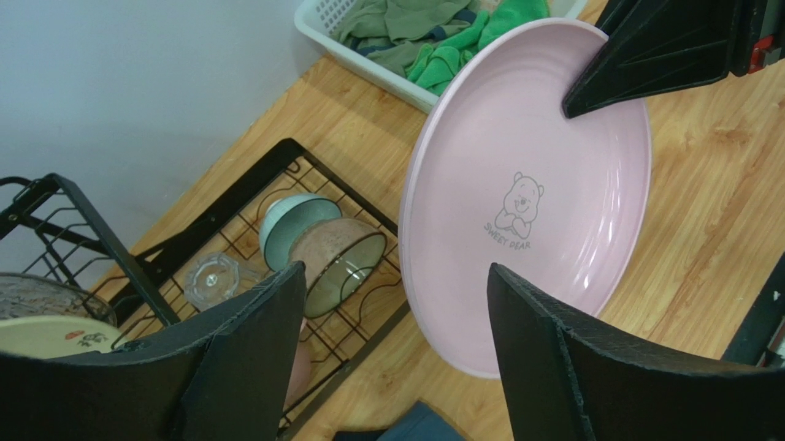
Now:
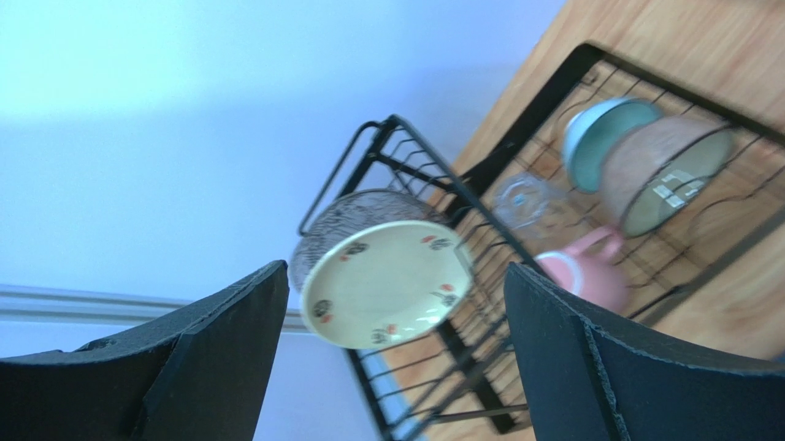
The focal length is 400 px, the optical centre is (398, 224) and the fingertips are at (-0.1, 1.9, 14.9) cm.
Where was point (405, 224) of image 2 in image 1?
[39, 321]
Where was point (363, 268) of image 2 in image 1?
out of view
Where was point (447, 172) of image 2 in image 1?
[115, 254]
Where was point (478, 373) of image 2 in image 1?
out of view
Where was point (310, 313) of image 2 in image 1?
out of view
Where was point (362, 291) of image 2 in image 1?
out of view
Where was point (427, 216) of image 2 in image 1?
[80, 304]
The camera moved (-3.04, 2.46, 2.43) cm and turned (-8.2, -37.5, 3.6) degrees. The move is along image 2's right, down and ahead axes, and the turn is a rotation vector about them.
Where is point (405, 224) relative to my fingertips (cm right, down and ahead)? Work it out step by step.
Same point in image 1: (39, 321)
Lens distortion: too large to triangulate
Depth by eye ~ 30.7 cm
Right of the camera = (x - centre x) * depth / focal length = (405 - 398) * 30.7 / 400 = 0.5 cm
Down from the camera = (y - centre y) * depth / focal length = (224 - 224) * 30.7 / 400 = 0.0 cm
Offset = (right, down, depth) - fingertips = (0.5, 0.0, 30.7) - (-0.1, 1.9, 14.9) = (0.6, -1.9, 15.8) cm
Would the fingertips close on that exact spot? no
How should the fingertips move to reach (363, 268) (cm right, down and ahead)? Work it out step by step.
Same point in image 1: out of view, so can't triangulate
Depth by eye ~ 33.8 cm
Right of the camera = (x - centre x) * depth / focal length = (363 - 398) * 33.8 / 400 = -3.0 cm
Down from the camera = (y - centre y) * depth / focal length = (268 - 224) * 33.8 / 400 = 3.7 cm
Offset = (right, down, depth) - fingertips = (-3.0, 3.7, 33.8) - (-0.1, 1.9, 14.9) = (-2.9, 1.8, 18.9) cm
Would the fingertips close on that exact spot? no
